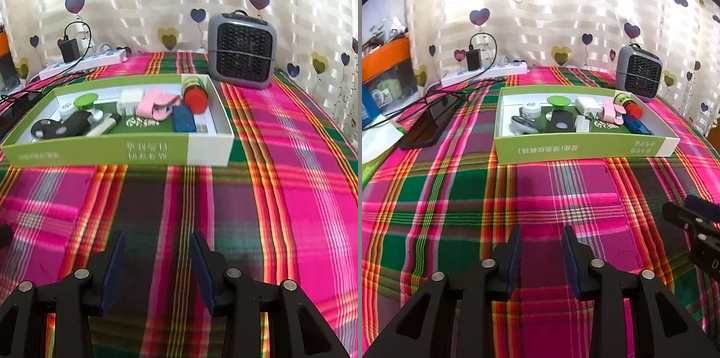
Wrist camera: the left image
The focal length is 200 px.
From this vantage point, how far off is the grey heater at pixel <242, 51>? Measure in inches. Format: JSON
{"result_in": 10.0}
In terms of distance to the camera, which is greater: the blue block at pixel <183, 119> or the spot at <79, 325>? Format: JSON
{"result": "blue block at pixel <183, 119>"}
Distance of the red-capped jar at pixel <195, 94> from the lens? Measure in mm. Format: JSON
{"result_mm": 214}
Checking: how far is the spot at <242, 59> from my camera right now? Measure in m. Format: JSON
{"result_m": 0.263}
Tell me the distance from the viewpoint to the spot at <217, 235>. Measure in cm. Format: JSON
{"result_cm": 13.2}
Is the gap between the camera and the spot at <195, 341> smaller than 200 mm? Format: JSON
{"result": true}
